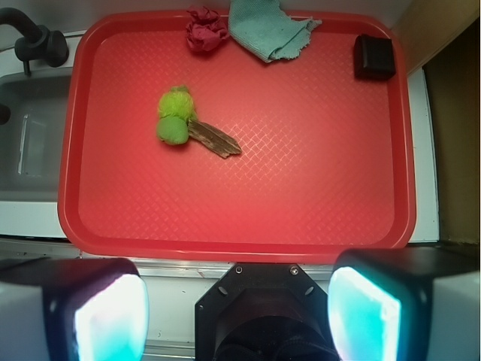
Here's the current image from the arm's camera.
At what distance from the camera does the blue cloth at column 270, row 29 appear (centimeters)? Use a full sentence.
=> The blue cloth at column 270, row 29 sits 30.0cm from the camera.
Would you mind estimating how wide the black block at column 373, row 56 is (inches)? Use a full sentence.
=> The real-world width of the black block at column 373, row 56 is close to 1.9in.
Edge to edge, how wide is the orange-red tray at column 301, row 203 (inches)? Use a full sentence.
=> Measured across, the orange-red tray at column 301, row 203 comes to 10.1in.
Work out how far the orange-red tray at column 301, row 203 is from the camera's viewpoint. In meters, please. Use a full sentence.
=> Along the camera's viewing axis, the orange-red tray at column 301, row 203 is 0.284m out.
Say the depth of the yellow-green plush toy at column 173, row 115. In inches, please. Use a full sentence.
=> The yellow-green plush toy at column 173, row 115 has a depth from the camera of 10.7in.
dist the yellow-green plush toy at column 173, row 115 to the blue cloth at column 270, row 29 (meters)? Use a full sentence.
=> The vector from the yellow-green plush toy at column 173, row 115 to the blue cloth at column 270, row 29 has a length of 0.165m.
